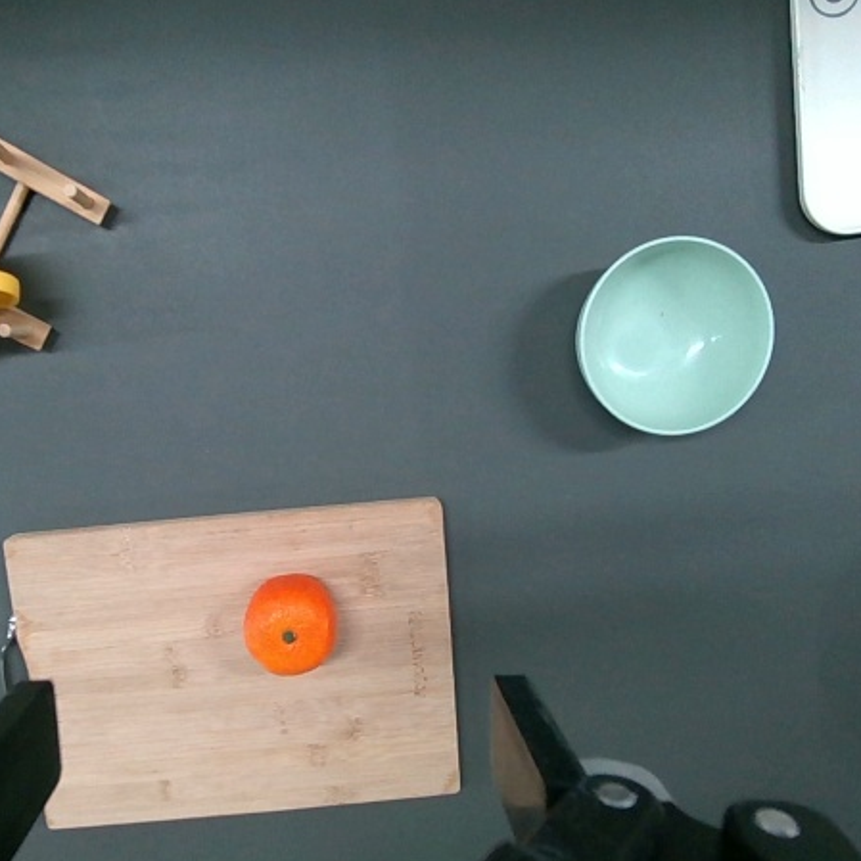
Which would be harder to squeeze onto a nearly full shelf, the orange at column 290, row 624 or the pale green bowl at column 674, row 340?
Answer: The pale green bowl
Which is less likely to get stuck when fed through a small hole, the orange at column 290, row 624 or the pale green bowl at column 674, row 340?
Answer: The orange
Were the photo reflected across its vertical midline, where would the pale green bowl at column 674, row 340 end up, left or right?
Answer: Left
